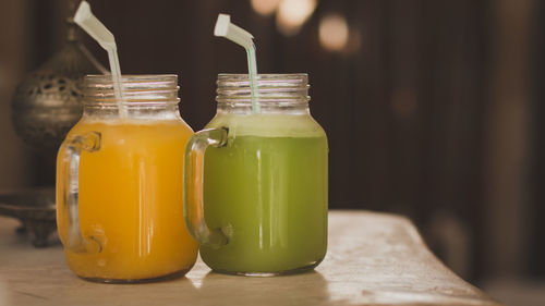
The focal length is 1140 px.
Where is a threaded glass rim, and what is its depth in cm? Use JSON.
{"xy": [132, 89], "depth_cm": 74.7}
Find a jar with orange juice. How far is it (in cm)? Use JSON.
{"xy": [124, 182], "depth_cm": 73.5}
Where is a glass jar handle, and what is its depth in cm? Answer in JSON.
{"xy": [198, 187], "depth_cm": 74.4}
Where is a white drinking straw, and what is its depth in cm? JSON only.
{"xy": [246, 45], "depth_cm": 76.1}
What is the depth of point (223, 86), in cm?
78.0
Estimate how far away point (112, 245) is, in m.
0.740
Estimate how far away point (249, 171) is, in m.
0.756
